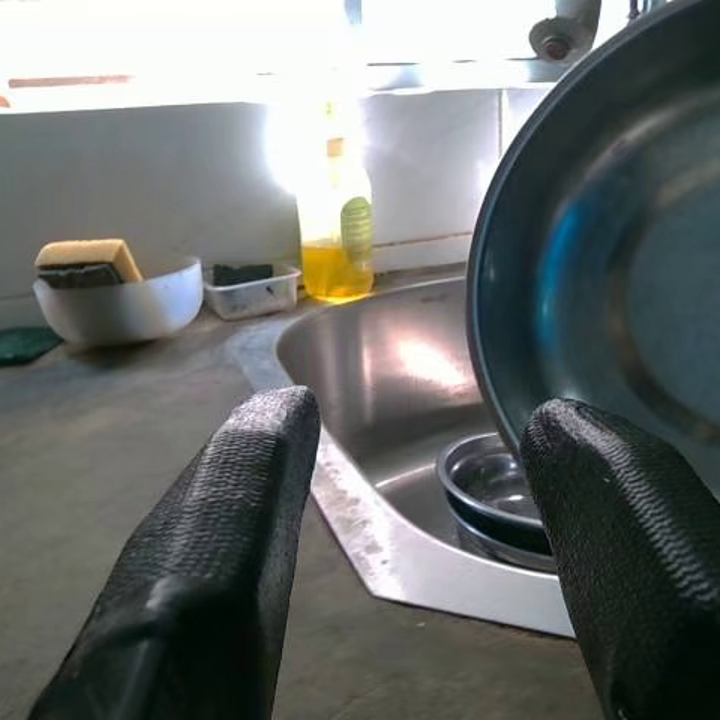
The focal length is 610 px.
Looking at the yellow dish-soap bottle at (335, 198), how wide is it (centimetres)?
~7.0 cm

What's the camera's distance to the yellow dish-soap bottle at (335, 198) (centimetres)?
~57.5 cm

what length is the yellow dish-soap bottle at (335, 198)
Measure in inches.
~7.3 in

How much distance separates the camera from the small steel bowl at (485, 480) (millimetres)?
~509 mm

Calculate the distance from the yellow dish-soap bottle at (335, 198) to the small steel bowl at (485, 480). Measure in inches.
~11.5 in

